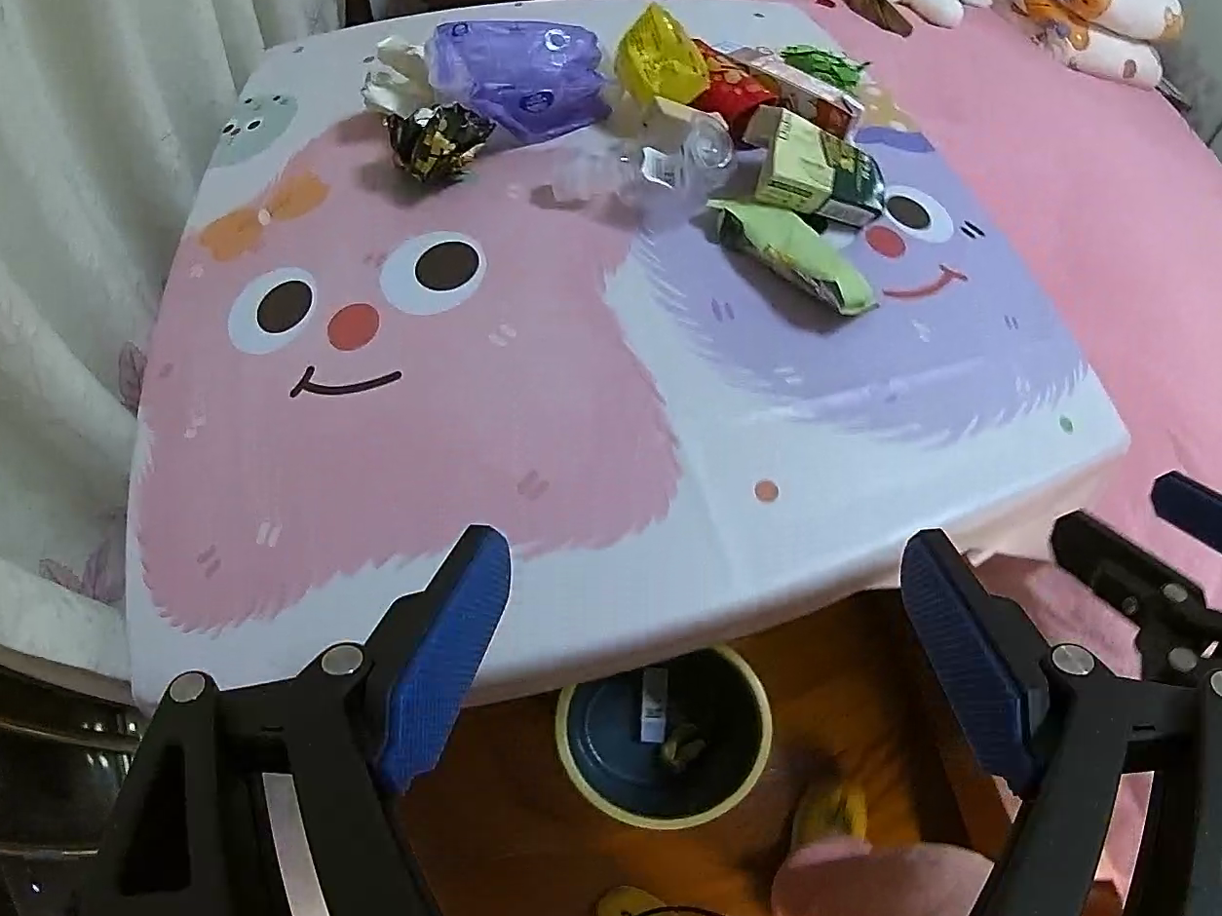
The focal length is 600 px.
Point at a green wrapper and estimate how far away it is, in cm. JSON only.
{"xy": [767, 233], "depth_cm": 40.5}
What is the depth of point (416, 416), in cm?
29.7
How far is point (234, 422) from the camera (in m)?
0.266
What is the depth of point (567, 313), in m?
0.356
